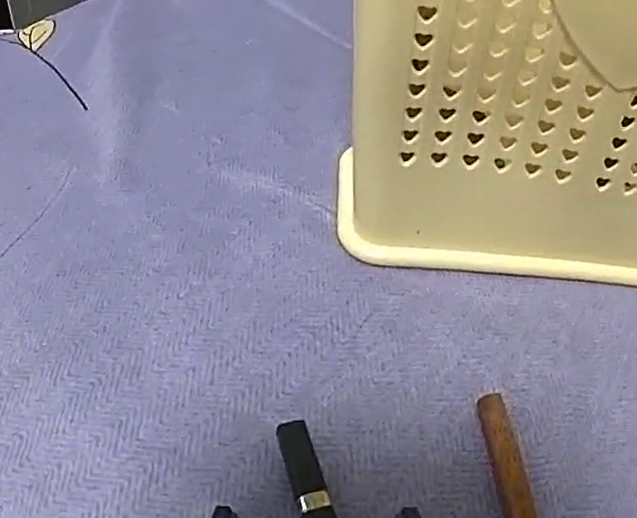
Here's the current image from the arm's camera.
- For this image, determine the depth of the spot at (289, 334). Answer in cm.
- approximately 16 cm
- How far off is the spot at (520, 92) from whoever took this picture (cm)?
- approximately 14 cm
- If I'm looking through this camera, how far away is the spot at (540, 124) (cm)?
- approximately 15 cm
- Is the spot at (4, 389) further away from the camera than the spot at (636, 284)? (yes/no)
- no
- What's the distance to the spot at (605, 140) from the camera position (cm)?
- approximately 14 cm
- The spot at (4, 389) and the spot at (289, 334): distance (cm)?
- approximately 8 cm
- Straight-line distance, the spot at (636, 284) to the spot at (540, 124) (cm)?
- approximately 7 cm
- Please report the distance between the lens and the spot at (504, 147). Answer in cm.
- approximately 15 cm
